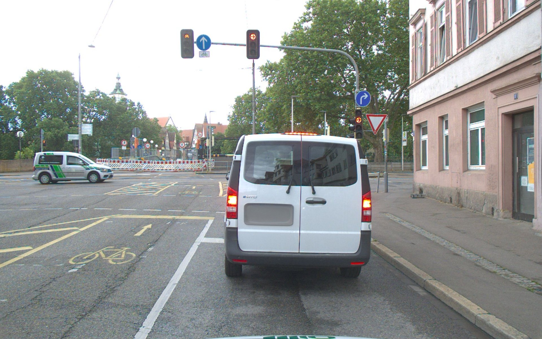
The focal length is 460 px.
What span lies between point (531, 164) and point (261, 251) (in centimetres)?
763

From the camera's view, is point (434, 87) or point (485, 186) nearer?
point (485, 186)

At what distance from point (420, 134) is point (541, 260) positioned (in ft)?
33.0

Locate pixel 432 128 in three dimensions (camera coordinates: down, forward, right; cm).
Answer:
(-128, 1617, 557)

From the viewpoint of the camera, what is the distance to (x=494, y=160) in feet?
37.7

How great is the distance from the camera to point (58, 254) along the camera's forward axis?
7684mm

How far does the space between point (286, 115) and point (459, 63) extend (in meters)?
30.9

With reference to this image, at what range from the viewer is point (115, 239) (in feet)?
30.2

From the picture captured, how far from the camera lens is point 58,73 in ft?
146

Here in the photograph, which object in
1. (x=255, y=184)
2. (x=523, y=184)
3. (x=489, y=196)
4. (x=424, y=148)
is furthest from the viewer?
(x=424, y=148)

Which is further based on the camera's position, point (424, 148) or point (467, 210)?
point (424, 148)

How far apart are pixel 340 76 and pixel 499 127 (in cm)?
3584

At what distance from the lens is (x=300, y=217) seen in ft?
17.0

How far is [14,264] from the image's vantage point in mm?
6843

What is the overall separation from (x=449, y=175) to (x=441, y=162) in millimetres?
748

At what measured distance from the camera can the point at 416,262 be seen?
23.1ft

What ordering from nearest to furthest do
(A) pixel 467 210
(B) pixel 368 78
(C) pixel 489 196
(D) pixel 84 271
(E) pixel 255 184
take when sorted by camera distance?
(E) pixel 255 184 → (D) pixel 84 271 → (C) pixel 489 196 → (A) pixel 467 210 → (B) pixel 368 78

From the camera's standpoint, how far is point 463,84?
1336 cm

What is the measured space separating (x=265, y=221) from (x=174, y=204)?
11763 mm

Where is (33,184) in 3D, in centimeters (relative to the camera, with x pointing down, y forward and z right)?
(92, 2543, -1349)

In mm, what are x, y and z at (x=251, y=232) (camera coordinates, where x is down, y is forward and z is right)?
(704, 5118, -270)

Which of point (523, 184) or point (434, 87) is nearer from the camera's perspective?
point (523, 184)

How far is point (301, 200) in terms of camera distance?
203 inches
